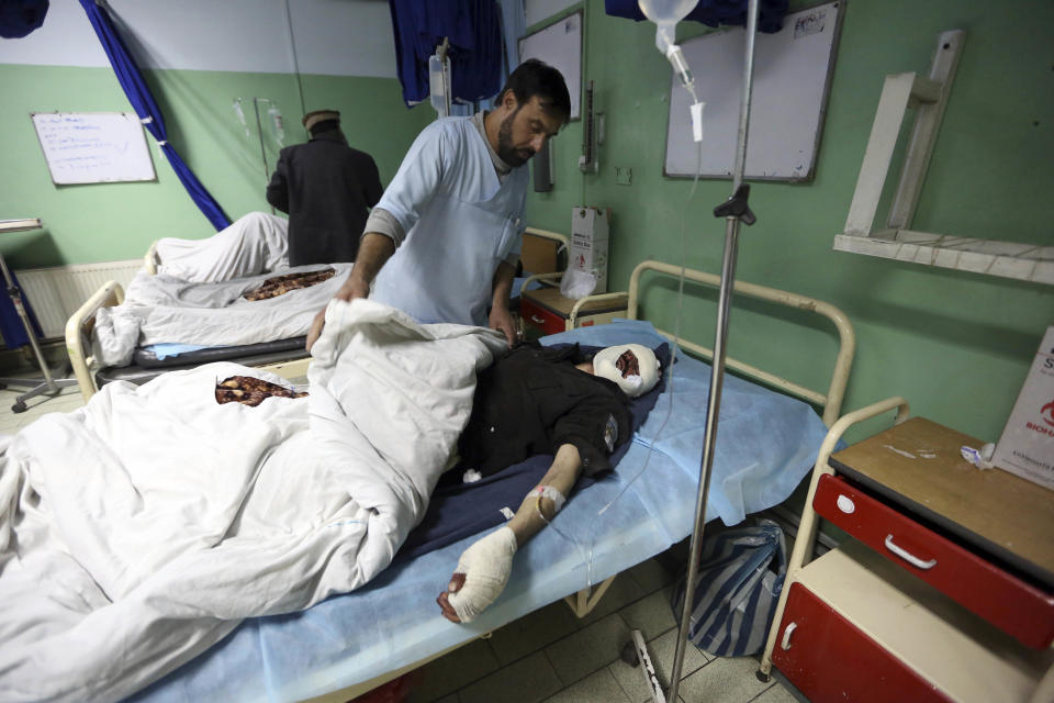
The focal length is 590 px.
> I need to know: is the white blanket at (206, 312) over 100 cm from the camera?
yes
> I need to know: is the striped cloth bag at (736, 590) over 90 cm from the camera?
yes
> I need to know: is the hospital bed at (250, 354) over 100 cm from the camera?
yes
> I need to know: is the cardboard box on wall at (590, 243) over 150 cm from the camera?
yes
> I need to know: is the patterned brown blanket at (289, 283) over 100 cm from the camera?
yes
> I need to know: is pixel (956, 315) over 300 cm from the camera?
no
